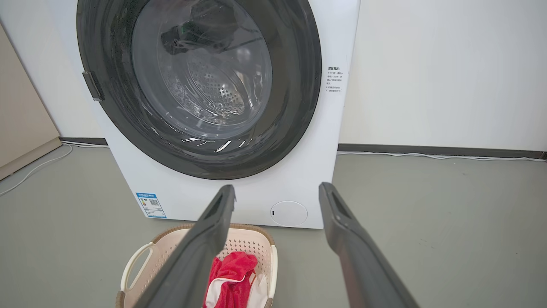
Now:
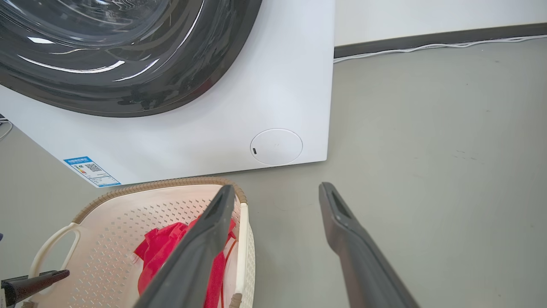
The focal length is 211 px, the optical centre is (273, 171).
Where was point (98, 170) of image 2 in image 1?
[156, 205]
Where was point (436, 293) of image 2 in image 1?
out of view
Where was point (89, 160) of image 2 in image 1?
[154, 196]
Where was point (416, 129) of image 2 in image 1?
[393, 217]
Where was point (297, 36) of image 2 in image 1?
[315, 153]
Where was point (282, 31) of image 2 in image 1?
[307, 150]
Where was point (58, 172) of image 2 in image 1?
[111, 199]
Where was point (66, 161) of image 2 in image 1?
[137, 193]
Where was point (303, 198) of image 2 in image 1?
[303, 254]
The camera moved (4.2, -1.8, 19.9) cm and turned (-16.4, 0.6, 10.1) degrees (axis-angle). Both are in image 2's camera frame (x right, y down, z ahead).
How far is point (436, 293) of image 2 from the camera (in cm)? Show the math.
Same point in image 1: out of view, so can't triangulate
Estimated depth ≈ 31.7 cm
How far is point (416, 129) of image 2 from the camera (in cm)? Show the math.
Same point in image 1: (393, 217)
Lens distortion: small
Without the rotation = (393, 217) rotated by (16.4, -0.6, -10.1) degrees = (390, 135)
Disparity in x = 390 - 416 = -26 px
Pixels from centre = 390 - 273 = 117 px
Depth = (focal length * move right - pixels from centre * move ahead) / disparity = (211 * 4.2 - 117 * 19.9) / (-26) = (886.2 - 2328.3) / (-26) = -1442.1 / (-26) = 55.5 cm
